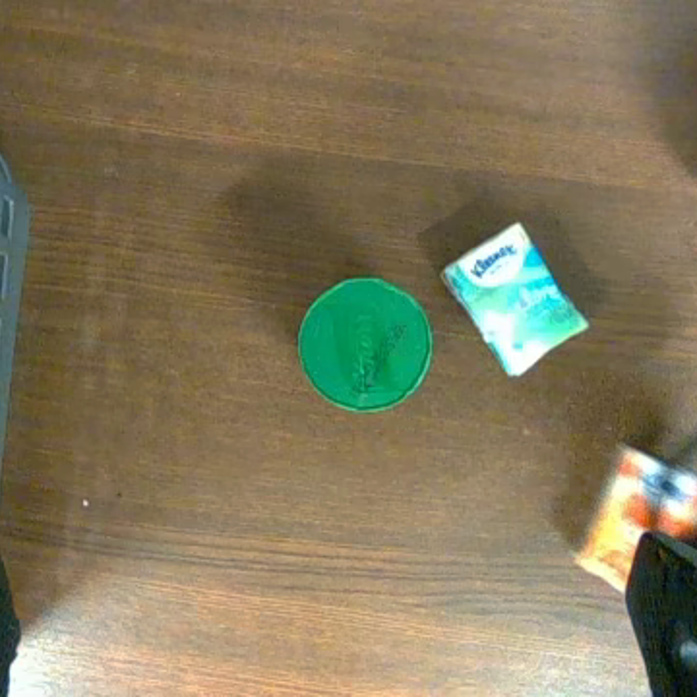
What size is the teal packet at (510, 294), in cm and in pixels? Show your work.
Actual size ≈ 7.2 cm
Edge pixels: (478, 246), (548, 350)
Size in pixels = √((548 − 478)² + (350 − 246)²) = 125 px
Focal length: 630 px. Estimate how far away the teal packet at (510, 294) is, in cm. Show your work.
Distance = focal length × actual size / size in pixels = 630 × 7.2 / 125 = 36.3 cm
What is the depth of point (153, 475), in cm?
39.6
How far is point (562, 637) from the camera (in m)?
0.385
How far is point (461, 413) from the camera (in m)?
0.390
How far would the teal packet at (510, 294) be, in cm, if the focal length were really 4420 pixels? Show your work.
Distance = focal length × actual size / size in pixels = 4420 × 7.2 / 125 = 254.6 cm
